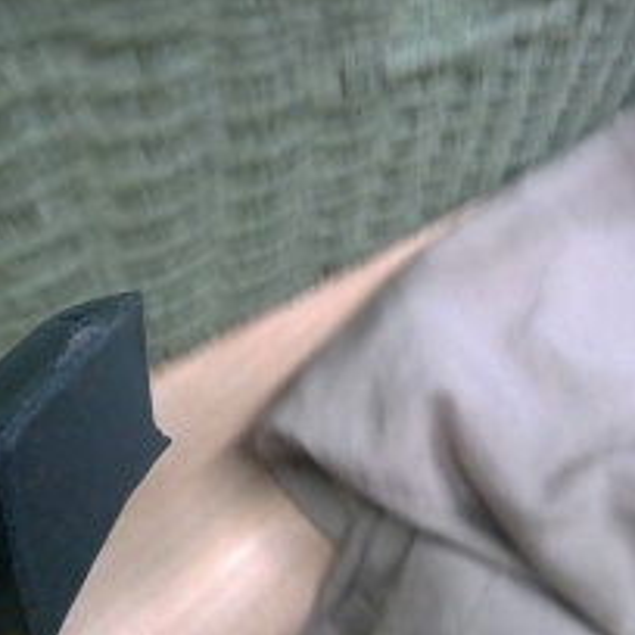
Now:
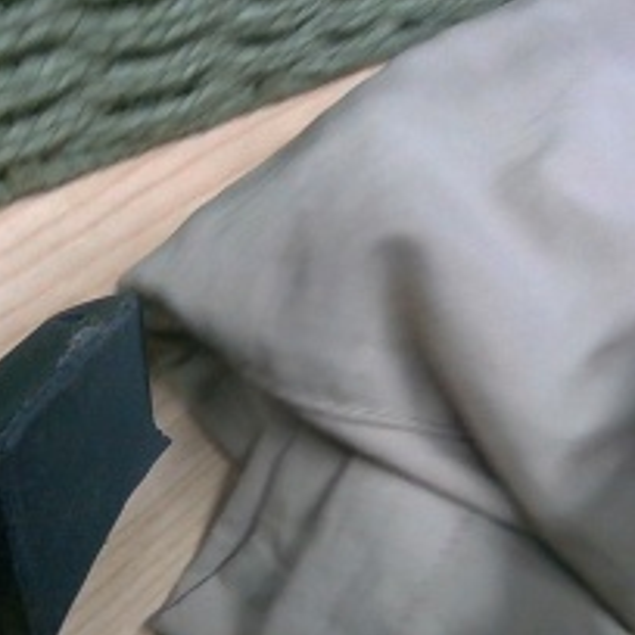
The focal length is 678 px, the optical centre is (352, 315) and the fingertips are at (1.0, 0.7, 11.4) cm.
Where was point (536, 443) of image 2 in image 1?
[539, 521]
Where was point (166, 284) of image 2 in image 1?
[295, 428]
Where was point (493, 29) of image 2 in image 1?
[493, 220]
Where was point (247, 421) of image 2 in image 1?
[342, 515]
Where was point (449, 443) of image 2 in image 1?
[480, 526]
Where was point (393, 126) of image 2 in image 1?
[423, 298]
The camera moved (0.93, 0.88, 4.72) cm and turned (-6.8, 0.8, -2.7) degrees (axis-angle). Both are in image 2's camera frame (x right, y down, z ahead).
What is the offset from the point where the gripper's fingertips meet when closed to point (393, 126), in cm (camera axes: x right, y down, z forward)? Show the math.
Same point in image 1: (423, 298)
Lens distortion: small
Without the rotation = (423, 298) rotated by (6.8, -0.8, 2.7) degrees = (417, 220)
Parallax in y = 220 - 126 = 94 px
Pixels from centre = 220 - 315 = -95 px
Depth = (focal length * move down - pixels from centre * move ahead) / parallax = (678 * 0.88 - (-95) * 4.72) / 94 = (596.64 - (-448.4)) / 94 = 1045.04 / 94 = 11.1 cm
Right of the camera = (x - centre x) * depth / focal length = (393 - 352) * 11.1 / 678 = 0.7 cm
Down from the camera = (y - centre y) * depth / focal length = (126 - 315) * 11.1 / 678 = -3.1 cm
From the fingertips = (right, down, depth) - fingertips = (0.7, -3.1, 11.1) - (1.0, 0.7, 11.4) = (-0.3, -3.8, -0.3) cm
Would the fingertips close on that exact spot? no
